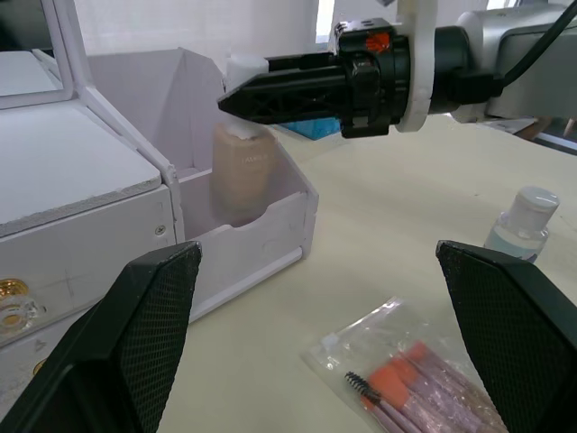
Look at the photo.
Operator: Find the depth of point <393, 297>. In cm, please.
Robot: around 27.4 cm
Operator: camera to point <532, 57> distance pls
In cm, please.
Robot: around 17.3 cm
Operator: Judging from the image, how far is point <393, 297> from point <192, 89> (cm)?
Robot: around 25.0 cm
Operator: What distance separates point <192, 89> from the camera (cm)?
Robot: around 32.3 cm
Operator: Let me check the distance from point <41, 56> to point <532, 57>. In cm, please.
Robot: around 28.1 cm
Operator: How far does point <91, 253> lie from the point of view of this shot (cm)?
Robot: around 16.0 cm
Operator: Which one is less deep in the scene, point <22, 368> or point <41, 56>?
Robot: point <22, 368>
